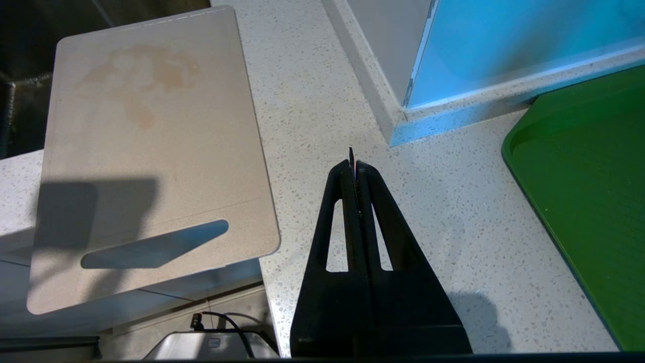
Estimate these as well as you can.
Operator: distance from camera to the green board near <584, 201>? A rough figure will do. Spell it out.
Robot: thirty-four centimetres
Operator: Tell me the distance from the viewpoint to the beige cutting board near <146, 152>. A rough figure will do. Spell it out.
Robot: thirty-eight centimetres
Operator: Tell me if point <80, 229> is beyond 50 centimetres from the camera.
Robot: no
Operator: What depth does the camera see point <541, 306> at? A rough figure will do. Spell it out.
Robot: thirty centimetres
Operator: Which sits further from the lens, point <240, 116> or point <518, 211>?
Robot: point <240, 116>
Operator: From this vantage point, how far off is point <102, 240>? A rough figure will do. Spell it out.
Robot: thirty-four centimetres
Operator: Can you tell how far point <279, 306> is from the camera? A rough figure will do. Spell it out.
Robot: thirty-one centimetres
Operator: distance the green board near <584, 201> and the beige cutting board near <146, 152>
A rough figure will do. Spell it out.
Robot: forty-nine centimetres
